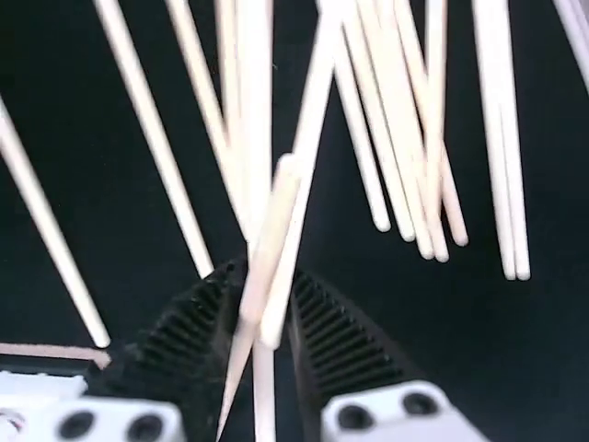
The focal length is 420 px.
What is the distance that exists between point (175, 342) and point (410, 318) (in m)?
0.132

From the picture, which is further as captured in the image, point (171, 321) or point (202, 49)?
point (202, 49)

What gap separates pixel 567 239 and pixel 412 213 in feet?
0.244

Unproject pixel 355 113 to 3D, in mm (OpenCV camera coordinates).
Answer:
(26, -39, 160)

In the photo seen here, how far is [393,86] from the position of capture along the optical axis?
158 millimetres

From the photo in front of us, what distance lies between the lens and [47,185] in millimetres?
162

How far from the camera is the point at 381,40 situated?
152mm

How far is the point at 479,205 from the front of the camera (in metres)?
0.178

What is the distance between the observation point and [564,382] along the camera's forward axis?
0.218 meters

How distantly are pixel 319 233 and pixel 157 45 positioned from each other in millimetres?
95

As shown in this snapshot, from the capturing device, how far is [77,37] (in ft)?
0.476

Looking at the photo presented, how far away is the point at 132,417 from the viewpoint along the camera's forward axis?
0.242 ft

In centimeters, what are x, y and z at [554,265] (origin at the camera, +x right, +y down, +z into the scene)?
(12.1, 2.3, 19.2)

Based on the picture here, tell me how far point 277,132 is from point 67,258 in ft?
0.327

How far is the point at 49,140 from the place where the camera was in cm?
15.6

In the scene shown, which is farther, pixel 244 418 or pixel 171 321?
pixel 244 418

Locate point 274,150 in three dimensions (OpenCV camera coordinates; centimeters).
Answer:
(-0.6, -2.5, 16.3)

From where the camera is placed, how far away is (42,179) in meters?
0.161

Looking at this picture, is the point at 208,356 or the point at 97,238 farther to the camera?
the point at 97,238

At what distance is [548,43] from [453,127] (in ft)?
0.148

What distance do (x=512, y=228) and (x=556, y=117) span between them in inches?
1.91

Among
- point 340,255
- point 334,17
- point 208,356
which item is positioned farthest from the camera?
point 340,255

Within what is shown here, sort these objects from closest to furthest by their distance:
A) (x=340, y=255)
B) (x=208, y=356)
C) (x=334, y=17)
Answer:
(x=208, y=356) → (x=334, y=17) → (x=340, y=255)
